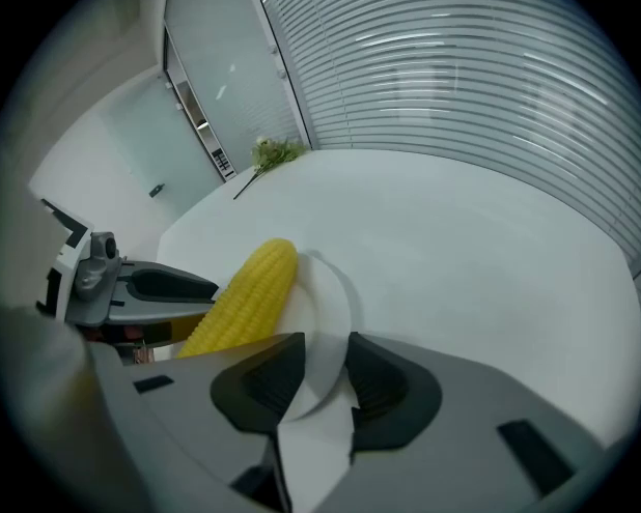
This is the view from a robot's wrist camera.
Operator: Work out how far the surface at (365, 385) is from the camera's viewpoint. In centimetres, please. Return JSON.
Robot: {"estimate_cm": 7.8}
Operator: Not the pixel distance, the real one: how far is the small round white plate at pixel (325, 290) from the surface at (424, 331), in centimetres? Return JSON.
Robot: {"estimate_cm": 8.5}
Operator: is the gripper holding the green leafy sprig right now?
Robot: No, the sprig is lying at the far edge of the table.
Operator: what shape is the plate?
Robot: The plate is round.
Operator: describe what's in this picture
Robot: A wrist camera view of a white table with a yellow corn cob by a white plate, a green sprig at the far edge, gripper fingers in front, another gripper at left, and blinds behind.
Operator: how far away is the surface at (395, 136) from the camera in this shot
In centimetres, please. Return JSON.
Robot: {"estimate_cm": 33.0}
Operator: How much extra distance from the camera does the surface at (270, 175) have compared with the small round white plate at pixel (325, 290), in centimetres? Return JSON.
Robot: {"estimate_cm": 30.1}
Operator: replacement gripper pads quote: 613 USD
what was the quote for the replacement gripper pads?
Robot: 613 USD
